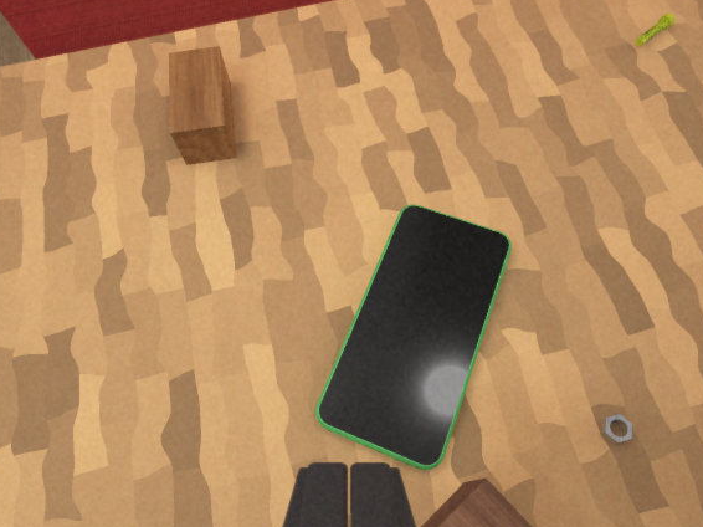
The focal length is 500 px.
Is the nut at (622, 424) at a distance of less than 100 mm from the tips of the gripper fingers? no
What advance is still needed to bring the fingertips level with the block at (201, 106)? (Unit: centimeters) 21.9 cm or so.
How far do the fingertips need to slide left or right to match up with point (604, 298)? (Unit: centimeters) 14.7 cm right, approximately.
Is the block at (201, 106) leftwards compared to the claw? yes
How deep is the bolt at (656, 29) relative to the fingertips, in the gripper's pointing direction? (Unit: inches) Around 10.9 in to go.
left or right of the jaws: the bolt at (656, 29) That's right.
